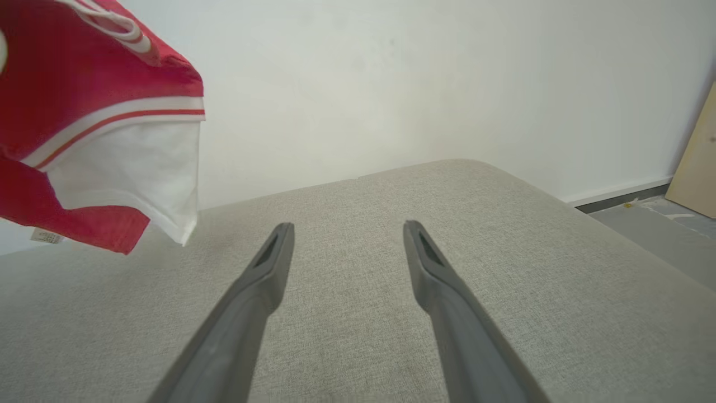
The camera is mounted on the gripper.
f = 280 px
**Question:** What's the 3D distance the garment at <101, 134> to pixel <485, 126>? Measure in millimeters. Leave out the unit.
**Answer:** 668

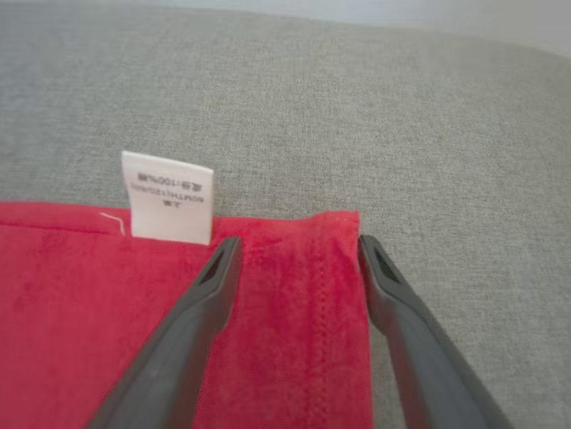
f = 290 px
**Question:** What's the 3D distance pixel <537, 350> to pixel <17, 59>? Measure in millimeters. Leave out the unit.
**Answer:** 273

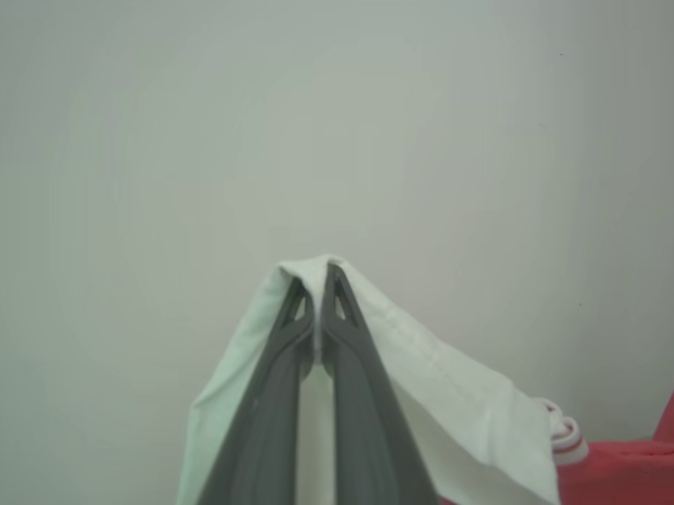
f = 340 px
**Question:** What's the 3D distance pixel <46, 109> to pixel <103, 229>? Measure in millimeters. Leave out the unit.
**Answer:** 130

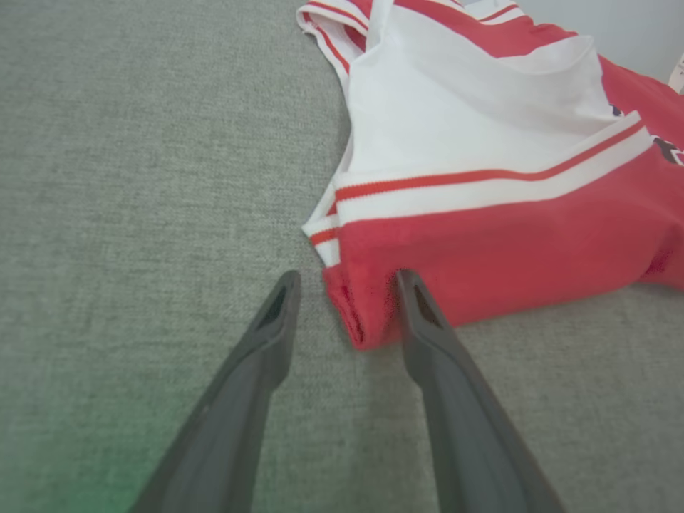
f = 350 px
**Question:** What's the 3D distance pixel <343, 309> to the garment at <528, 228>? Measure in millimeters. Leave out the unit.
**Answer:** 67

